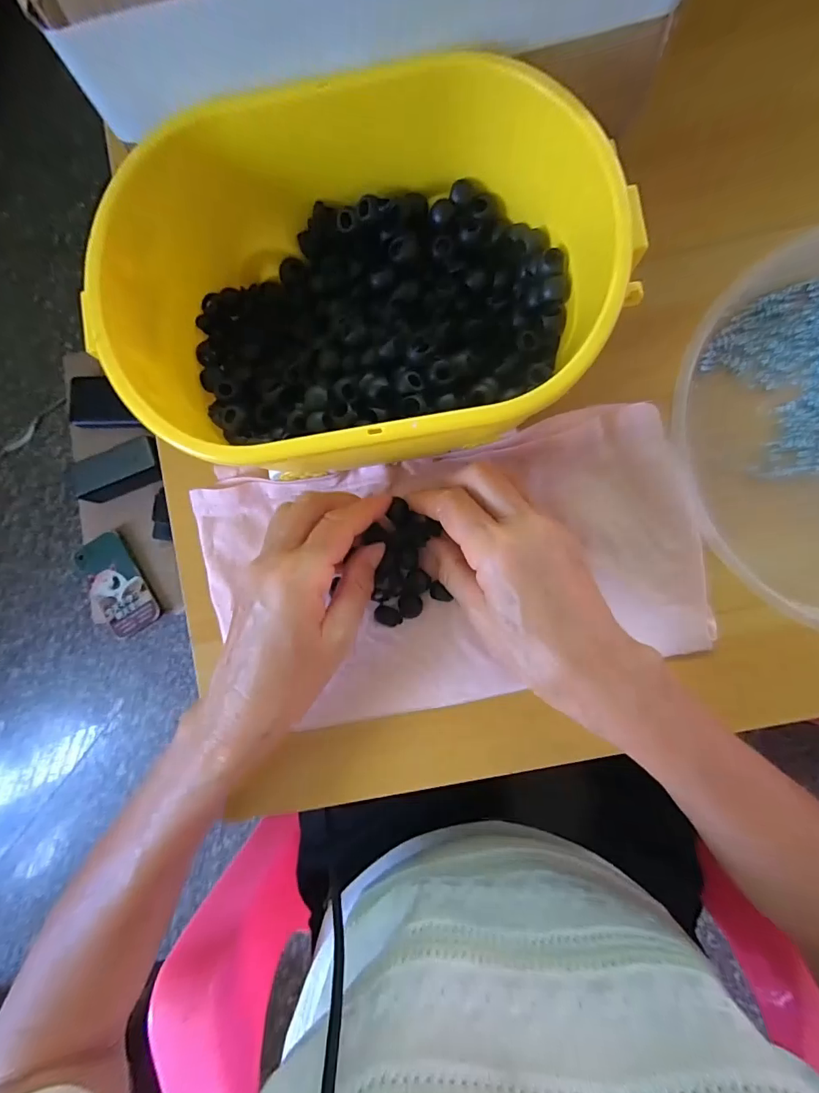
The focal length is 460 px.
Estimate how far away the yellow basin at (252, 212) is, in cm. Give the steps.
Edges: (83, 265), (639, 262)
Real span ≈ 29.1 cm
Span in the image = √((639 − 83)² + (265 − 262)²) = 556 px
Depth = focal length × real span / span in the image = 460 × 29.1 / 556 = 24.1 cm
